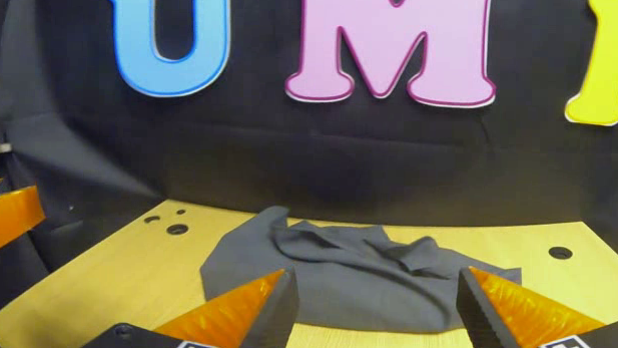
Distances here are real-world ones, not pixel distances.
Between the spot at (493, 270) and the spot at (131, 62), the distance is 0.833m.
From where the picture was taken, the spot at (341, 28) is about 0.457m away.
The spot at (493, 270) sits 0.487m from the camera.
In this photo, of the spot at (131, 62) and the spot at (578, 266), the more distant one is the spot at (131, 62).
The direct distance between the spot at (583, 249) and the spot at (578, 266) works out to 0.079m.
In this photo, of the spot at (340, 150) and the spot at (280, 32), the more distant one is the spot at (340, 150).
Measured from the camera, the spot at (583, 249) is 0.486m away.
